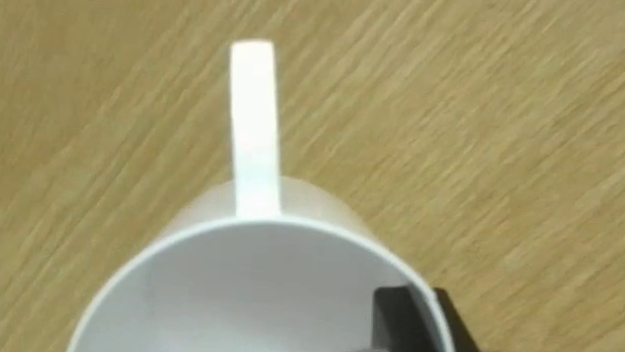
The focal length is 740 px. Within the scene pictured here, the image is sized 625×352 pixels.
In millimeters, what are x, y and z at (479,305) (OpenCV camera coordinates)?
(56, 43, 247)

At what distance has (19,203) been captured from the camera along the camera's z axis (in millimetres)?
276

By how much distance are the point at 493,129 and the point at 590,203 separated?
0.122 ft

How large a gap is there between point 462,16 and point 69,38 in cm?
12.6

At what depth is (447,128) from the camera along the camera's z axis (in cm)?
22.8

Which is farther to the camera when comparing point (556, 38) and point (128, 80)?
point (128, 80)

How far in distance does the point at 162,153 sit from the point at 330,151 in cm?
5.9

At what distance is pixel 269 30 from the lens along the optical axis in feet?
0.756

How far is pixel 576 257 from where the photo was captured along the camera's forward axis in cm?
23.4

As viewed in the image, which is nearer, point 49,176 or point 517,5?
point 517,5

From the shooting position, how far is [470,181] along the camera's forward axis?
0.763ft

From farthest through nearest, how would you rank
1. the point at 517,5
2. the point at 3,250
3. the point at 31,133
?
the point at 3,250
the point at 31,133
the point at 517,5

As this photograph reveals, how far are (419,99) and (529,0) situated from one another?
0.040 m

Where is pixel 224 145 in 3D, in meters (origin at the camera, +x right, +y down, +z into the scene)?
(-0.029, -0.010, 0.247)

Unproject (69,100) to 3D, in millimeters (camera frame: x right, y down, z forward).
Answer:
(-84, -26, 255)

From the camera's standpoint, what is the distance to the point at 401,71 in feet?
0.739

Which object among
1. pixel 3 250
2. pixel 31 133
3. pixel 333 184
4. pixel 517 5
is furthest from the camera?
pixel 3 250

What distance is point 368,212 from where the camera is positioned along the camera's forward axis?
0.243 metres

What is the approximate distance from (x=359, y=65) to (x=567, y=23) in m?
0.059

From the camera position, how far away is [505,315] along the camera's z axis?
246mm

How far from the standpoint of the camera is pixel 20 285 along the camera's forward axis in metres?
0.292

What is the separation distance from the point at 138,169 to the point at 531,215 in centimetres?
13.2

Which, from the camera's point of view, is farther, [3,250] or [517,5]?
[3,250]
